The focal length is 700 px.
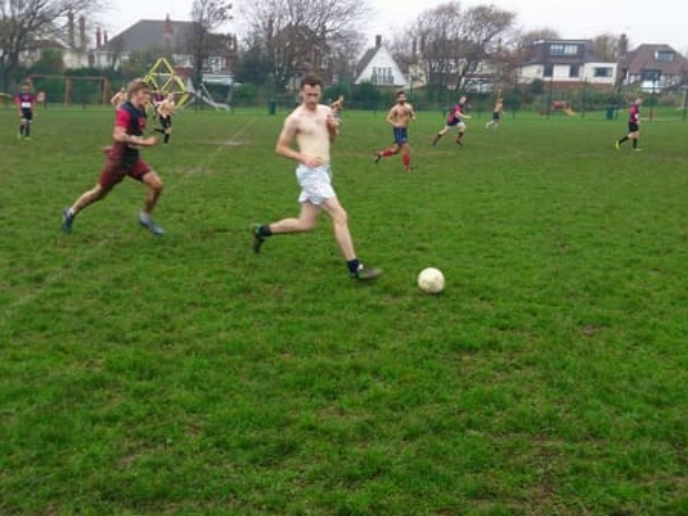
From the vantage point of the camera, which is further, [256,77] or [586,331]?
[256,77]

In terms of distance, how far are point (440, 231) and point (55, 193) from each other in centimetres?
645

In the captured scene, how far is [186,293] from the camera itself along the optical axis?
639 centimetres

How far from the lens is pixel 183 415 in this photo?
409 cm

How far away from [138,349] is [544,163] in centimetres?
1478

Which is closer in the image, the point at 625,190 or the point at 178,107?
the point at 625,190

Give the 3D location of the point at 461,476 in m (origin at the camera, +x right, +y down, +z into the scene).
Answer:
(0.59, 1.10, 3.53)

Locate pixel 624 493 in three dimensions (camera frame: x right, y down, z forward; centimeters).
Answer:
(136, 115, 341)

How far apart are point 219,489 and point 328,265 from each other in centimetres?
418

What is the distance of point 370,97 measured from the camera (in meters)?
54.0

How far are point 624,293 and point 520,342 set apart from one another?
1.83 m

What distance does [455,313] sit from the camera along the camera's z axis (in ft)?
19.6

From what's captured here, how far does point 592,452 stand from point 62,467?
109 inches

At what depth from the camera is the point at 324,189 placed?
22.3ft

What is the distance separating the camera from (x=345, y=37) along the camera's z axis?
69.4 metres

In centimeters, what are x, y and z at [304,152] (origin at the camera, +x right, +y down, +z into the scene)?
(-39, -103, 682)

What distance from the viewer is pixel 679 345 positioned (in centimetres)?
527

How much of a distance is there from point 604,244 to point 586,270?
1.43 m

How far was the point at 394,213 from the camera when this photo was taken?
10.4 metres

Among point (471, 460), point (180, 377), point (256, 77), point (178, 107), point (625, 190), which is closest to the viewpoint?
point (471, 460)

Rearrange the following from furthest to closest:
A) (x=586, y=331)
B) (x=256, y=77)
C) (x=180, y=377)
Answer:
(x=256, y=77), (x=586, y=331), (x=180, y=377)

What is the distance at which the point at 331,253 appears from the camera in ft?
26.1

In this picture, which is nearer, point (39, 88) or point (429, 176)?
point (429, 176)
